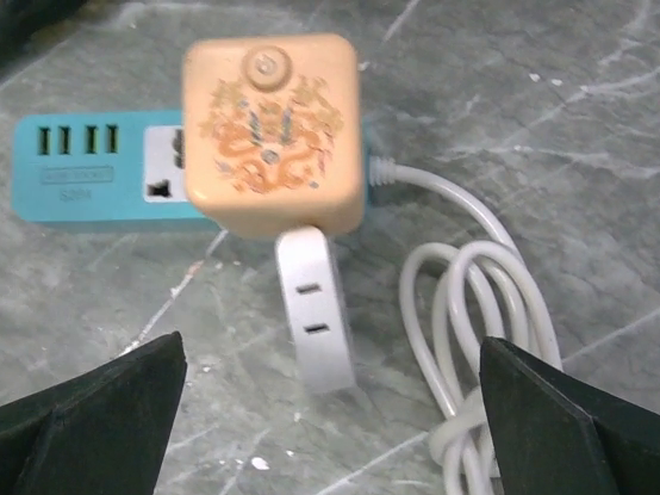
Starting at the middle of the photo, does the path to the teal power strip head towards or away from the left border?
A. towards
B. away from
=> A.
On the horizontal interval spanning the centers of the beige cube plug and the teal power strip, which end, left or right, is the beige cube plug at?
A. right
B. left
=> A.
